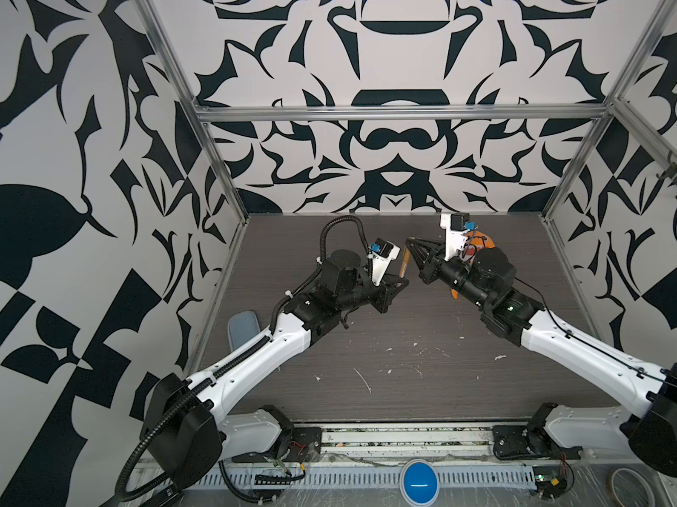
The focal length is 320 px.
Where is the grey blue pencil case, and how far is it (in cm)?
(238, 323), 92.4 cm
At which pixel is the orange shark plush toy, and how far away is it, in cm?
(478, 240), 104.3 cm
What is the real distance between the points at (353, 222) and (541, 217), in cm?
98.0
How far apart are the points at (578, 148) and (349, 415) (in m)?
1.081
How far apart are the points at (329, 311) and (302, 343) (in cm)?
7.1
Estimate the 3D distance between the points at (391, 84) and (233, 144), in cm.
55.1
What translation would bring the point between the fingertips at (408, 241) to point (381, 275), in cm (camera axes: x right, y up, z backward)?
-5.9, -7.0, 4.4
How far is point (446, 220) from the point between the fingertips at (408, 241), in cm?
11.5
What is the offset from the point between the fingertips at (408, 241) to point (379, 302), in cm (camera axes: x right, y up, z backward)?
-6.4, -12.7, 3.3
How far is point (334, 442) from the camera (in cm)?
76.1
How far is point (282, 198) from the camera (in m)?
1.244
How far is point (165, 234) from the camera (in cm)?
85.0
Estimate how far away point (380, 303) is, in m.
0.669
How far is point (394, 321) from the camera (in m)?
0.958
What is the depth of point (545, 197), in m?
1.241
